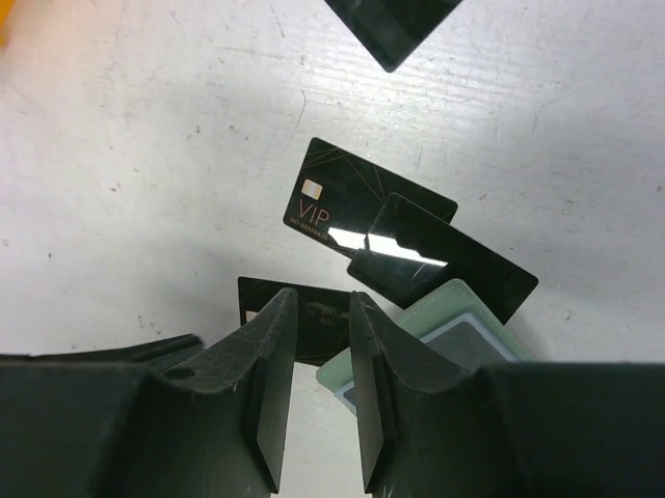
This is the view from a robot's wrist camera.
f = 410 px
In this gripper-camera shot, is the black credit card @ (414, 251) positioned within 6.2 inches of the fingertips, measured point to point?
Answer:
Yep
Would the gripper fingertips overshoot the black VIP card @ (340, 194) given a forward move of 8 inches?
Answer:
Yep
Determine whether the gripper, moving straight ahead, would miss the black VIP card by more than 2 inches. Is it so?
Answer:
Nope
